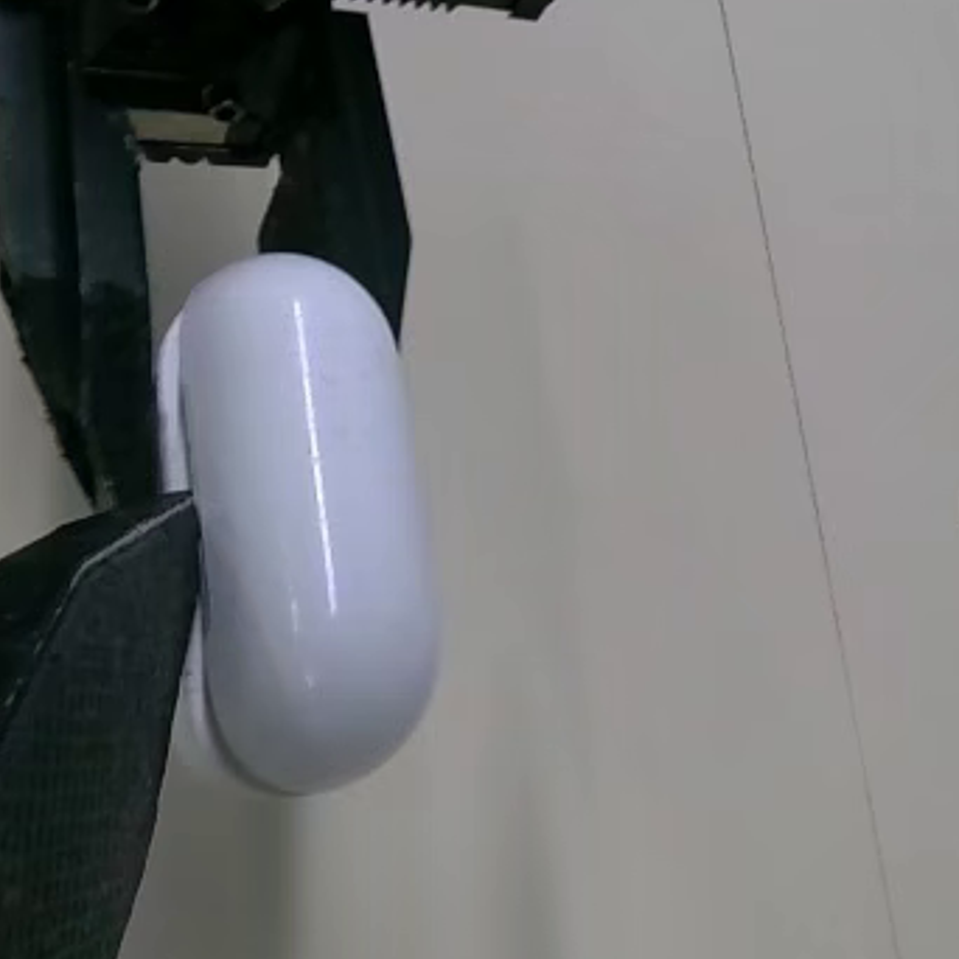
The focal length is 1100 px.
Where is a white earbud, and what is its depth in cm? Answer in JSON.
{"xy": [309, 685], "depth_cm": 9.5}
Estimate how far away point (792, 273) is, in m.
0.382
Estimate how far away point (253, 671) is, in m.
0.095
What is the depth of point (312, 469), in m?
0.102
